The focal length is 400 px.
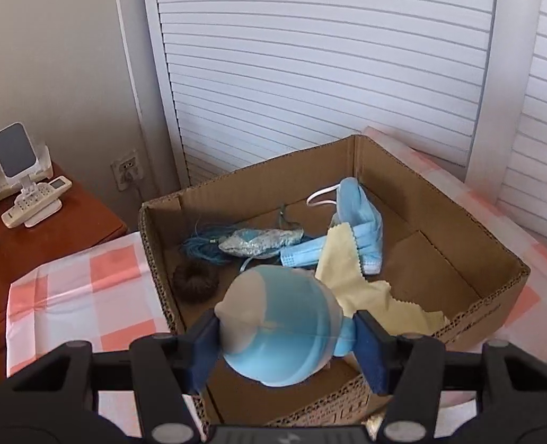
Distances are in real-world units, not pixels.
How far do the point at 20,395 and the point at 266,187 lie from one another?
13.89 inches

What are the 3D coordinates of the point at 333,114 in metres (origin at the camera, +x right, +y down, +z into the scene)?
(0.096, -0.174, 0.618)

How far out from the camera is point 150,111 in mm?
939

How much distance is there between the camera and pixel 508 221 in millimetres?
397

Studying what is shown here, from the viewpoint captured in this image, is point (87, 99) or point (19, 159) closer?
point (19, 159)

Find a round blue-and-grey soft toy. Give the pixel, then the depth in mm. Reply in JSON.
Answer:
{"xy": [280, 327], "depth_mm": 122}

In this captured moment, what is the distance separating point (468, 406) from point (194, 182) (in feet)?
2.99

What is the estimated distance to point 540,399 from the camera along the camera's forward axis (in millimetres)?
58

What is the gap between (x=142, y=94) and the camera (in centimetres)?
90.3

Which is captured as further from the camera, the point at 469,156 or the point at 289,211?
the point at 469,156

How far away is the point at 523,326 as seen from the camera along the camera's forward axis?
0.29 meters

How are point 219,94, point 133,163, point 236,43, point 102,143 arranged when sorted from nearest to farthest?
1. point 236,43
2. point 219,94
3. point 102,143
4. point 133,163

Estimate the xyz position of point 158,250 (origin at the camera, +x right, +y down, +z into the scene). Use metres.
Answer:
(-0.107, 0.026, 0.355)

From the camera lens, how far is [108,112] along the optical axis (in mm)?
866

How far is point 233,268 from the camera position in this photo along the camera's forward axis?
0.36 meters

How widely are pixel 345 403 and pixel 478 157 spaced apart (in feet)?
1.20

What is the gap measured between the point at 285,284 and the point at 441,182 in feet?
1.31

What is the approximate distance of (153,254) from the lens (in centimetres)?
30.9

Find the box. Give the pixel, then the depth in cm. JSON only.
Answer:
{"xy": [500, 308], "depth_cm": 25.0}
